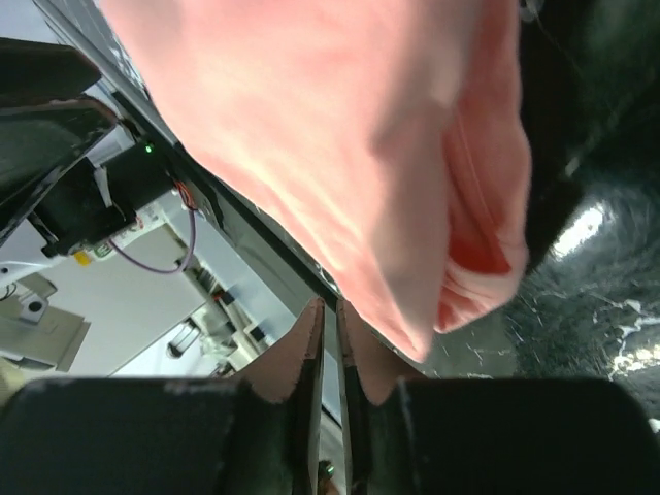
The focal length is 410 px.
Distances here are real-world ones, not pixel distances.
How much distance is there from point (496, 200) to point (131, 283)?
231.3 centimetres

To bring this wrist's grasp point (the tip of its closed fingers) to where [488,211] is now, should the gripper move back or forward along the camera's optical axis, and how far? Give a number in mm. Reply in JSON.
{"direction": "back", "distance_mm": 31}

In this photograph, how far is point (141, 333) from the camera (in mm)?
2171

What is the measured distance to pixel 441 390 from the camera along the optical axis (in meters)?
0.034

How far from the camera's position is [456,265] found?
0.130m

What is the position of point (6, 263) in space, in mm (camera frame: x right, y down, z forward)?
(-300, 11, 365)

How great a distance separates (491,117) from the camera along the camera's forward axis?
0.333 feet

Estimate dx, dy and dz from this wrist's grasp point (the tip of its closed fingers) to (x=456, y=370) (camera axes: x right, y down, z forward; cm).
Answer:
(7.2, 4.8, 8.1)

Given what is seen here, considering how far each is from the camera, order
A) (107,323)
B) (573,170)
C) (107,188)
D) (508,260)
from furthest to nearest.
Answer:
(107,323) > (107,188) > (508,260) > (573,170)

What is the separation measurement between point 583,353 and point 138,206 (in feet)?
1.451

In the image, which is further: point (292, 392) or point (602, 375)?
point (602, 375)

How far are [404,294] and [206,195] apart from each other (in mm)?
327

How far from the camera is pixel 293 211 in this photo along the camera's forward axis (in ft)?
0.607

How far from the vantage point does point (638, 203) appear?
0.093 meters

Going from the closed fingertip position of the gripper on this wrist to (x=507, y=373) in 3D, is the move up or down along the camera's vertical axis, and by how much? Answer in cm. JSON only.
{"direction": "down", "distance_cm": 3.8}

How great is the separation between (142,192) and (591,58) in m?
0.441

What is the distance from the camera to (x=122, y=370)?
2171 millimetres

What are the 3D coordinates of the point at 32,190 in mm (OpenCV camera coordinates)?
(-102, -21, 135)

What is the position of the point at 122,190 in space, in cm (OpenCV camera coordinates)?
(-22.3, -6.5, 42.1)

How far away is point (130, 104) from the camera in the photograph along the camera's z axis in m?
0.449

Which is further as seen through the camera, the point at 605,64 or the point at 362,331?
the point at 362,331

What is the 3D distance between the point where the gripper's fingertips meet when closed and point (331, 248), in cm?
3.1

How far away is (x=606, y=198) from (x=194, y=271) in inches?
94.19

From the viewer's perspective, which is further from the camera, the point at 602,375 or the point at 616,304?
the point at 602,375

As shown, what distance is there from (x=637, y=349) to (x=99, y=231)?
0.437m

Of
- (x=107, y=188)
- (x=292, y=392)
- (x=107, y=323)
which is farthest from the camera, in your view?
(x=107, y=323)

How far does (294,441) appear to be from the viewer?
0.068m
